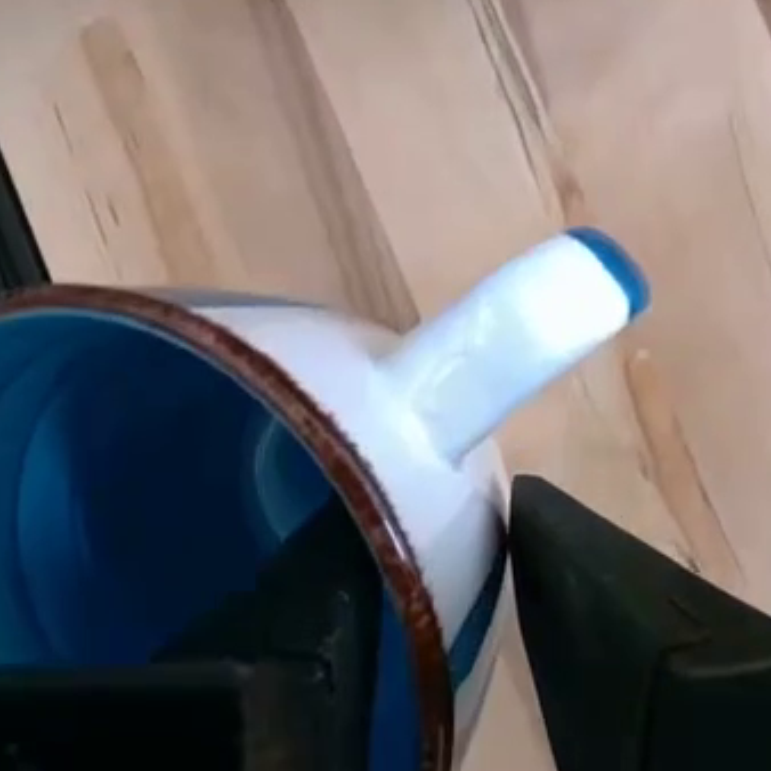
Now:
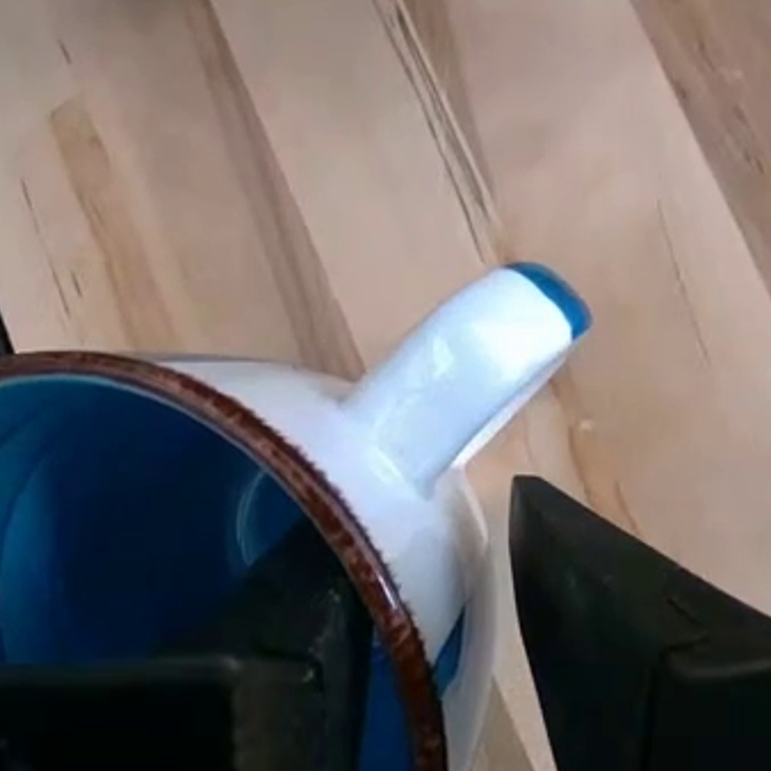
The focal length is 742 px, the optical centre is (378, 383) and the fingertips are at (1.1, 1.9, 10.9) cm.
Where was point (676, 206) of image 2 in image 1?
[748, 117]
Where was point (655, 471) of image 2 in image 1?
[715, 402]
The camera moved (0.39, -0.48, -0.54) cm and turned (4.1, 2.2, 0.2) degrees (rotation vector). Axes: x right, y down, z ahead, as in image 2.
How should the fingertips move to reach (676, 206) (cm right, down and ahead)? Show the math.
Match in image 1: (748, 117)
Lens distortion: small
Corrected for the turn = (748, 117) rotated by (-4.1, -2.2, -0.2) degrees = (705, 178)
Parallax in x = 705 - 676 = 29 px
Pixels from centre = 705 - 378 = 327 px
Depth = (focal length * move right - pixels from centre * move ahead) / parallax = (742 * 0.39 - 327 * (-0.54)) / 29 = (289.38 - (-176.58)) / 29 = 465.96 / 29 = 16.1 cm
Right of the camera = (x - centre x) * depth / focal length = (676 - 378) * 16.1 / 742 = 6.5 cm
Down from the camera = (y - centre y) * depth / focal length = (206 - 383) * 16.1 / 742 = -3.8 cm
Offset = (right, down, depth) - fingertips = (6.5, -3.8, 16.1) - (1.1, 1.9, 10.9) = (5.4, -5.7, 5.2) cm
Between the fingers? no
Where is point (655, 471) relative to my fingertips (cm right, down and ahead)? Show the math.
Match in image 1: (715, 402)
Lens distortion: small
Corrected for the turn = (715, 402) rotated by (-4.1, -2.2, -0.2) degrees = (683, 453)
Parallax in x = 683 - 655 = 28 px
Pixels from centre = 683 - 378 = 305 px
Depth = (focal length * move right - pixels from centre * move ahead) / parallax = (742 * 0.39 - 305 * (-0.54)) / 28 = (289.38 - (-164.7)) / 28 = 454.08 / 28 = 16.2 cm
Right of the camera = (x - centre x) * depth / focal length = (655 - 378) * 16.2 / 742 = 6.0 cm
Down from the camera = (y - centre y) * depth / focal length = (471 - 383) * 16.2 / 742 = 1.9 cm
Offset = (right, down, depth) - fingertips = (6.0, 1.9, 16.2) - (1.1, 1.9, 10.9) = (4.9, 0.0, 5.3) cm
Between the fingers? no
